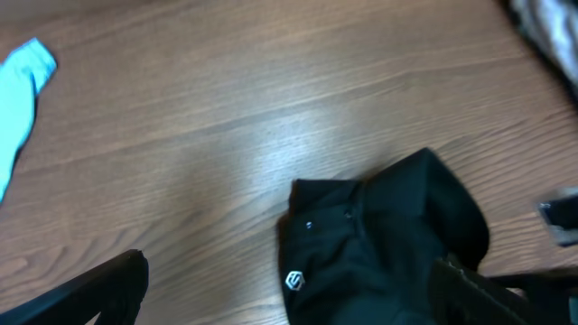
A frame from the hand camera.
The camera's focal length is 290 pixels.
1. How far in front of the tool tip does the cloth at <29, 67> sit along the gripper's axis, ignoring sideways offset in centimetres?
25.0cm
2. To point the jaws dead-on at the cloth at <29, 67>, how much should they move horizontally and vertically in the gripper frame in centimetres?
left by 27.7cm / up by 2.8cm
